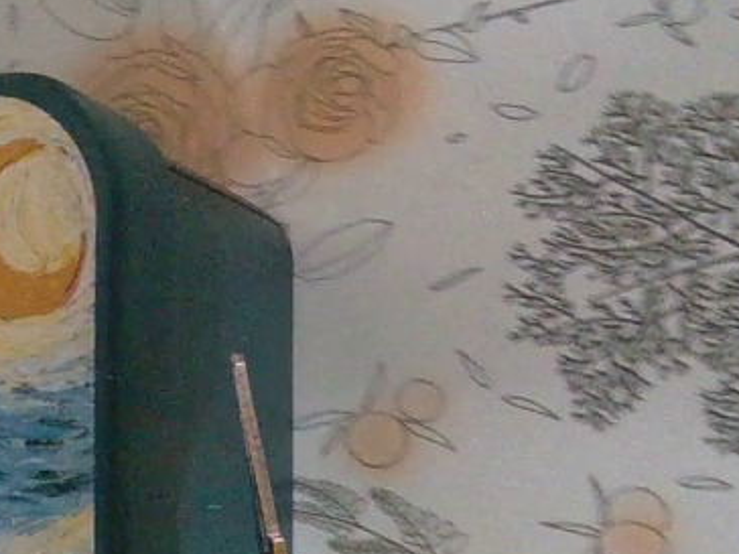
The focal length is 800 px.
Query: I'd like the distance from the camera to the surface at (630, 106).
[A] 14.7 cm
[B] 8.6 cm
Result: A
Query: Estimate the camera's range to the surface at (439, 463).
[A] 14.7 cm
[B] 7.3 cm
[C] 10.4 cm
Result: A
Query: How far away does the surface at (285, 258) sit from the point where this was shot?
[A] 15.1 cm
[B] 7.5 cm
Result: A
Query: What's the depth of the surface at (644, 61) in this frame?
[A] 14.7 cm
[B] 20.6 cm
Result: A
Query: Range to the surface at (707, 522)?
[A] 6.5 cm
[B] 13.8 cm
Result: B
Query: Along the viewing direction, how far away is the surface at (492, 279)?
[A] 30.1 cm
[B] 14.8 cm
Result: B
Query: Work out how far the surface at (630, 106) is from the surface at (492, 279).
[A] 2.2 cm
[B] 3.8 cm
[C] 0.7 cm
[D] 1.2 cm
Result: B
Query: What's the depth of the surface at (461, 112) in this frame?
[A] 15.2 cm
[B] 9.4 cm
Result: A
